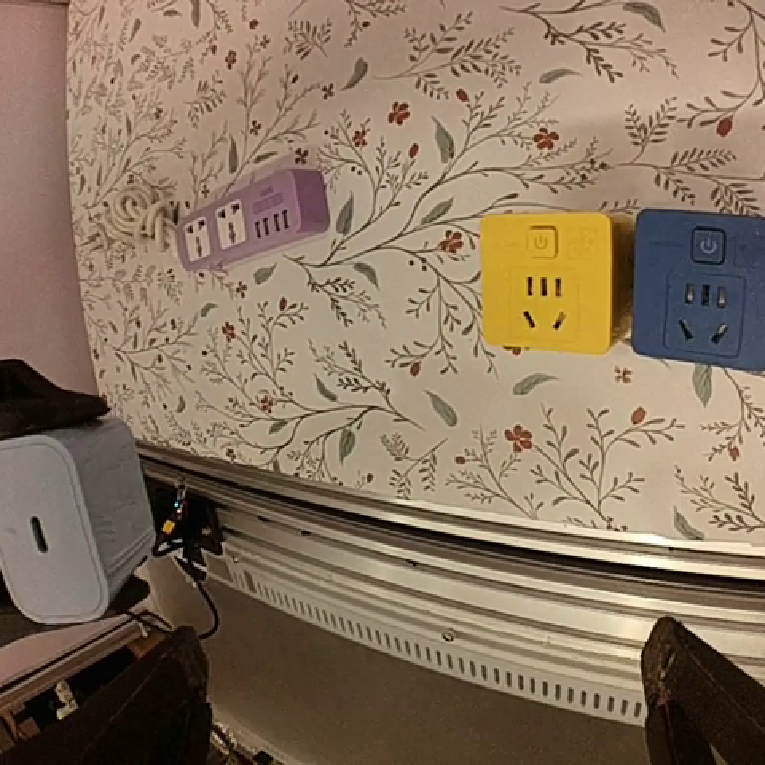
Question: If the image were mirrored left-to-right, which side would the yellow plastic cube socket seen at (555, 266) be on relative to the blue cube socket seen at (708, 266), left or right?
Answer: right

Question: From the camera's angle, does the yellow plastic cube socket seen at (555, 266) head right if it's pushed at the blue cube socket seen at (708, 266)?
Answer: yes

